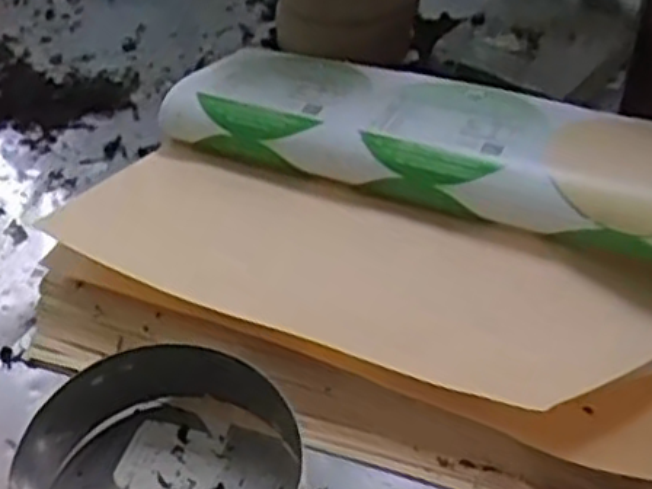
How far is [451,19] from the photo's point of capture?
1.016m

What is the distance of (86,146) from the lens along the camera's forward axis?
87.7cm

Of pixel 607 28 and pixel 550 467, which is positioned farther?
pixel 607 28

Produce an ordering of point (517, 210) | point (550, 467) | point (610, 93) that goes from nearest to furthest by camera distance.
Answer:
point (550, 467) → point (517, 210) → point (610, 93)

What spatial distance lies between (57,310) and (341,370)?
0.241 m

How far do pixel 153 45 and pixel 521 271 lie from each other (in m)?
0.511

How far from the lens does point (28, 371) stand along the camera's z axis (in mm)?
673

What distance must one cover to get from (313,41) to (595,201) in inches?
14.91

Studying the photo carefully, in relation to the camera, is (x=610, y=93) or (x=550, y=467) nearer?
(x=550, y=467)

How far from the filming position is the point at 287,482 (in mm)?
594

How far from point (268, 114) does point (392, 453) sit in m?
0.335

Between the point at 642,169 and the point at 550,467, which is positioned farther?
the point at 642,169

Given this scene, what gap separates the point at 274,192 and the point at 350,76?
0.149 meters

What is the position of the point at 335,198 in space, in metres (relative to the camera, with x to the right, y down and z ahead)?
(0.008, -0.038, 0.762)

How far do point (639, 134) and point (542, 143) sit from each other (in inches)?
3.30

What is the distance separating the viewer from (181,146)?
0.834 m

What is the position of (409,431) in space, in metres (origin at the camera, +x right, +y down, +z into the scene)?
(0.056, 0.126, 0.600)

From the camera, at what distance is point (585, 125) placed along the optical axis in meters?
0.789

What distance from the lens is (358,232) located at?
0.752 m

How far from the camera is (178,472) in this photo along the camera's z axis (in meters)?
0.604

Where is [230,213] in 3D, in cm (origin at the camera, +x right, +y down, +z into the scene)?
(-8.4, -2.7, 78.8)

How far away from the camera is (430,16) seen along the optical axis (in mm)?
1036

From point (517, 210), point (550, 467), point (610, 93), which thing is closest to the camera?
point (550, 467)
